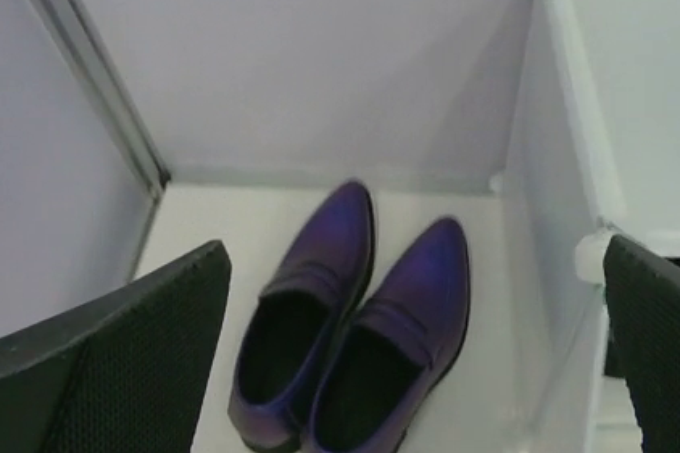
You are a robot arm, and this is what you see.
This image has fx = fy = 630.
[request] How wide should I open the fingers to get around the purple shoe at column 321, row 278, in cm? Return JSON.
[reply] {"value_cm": 8.4}
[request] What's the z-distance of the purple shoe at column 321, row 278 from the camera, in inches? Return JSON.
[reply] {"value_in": 24.0}
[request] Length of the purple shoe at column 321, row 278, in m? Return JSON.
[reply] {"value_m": 0.297}
